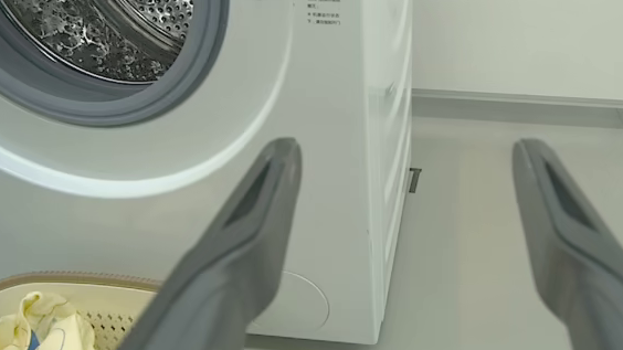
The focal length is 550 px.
Estimate the camera's range to the spot at pixel column 604, row 152. Measure in metres. Leave out the unit. 1.015
The spot at pixel column 252, row 210 is how far from the camera in metres? Leave out the unit. 0.094
How far back from the spot at pixel column 180, row 103 is the spot at pixel column 517, row 301 along the optical axis in metres? Leave out the unit. 0.165
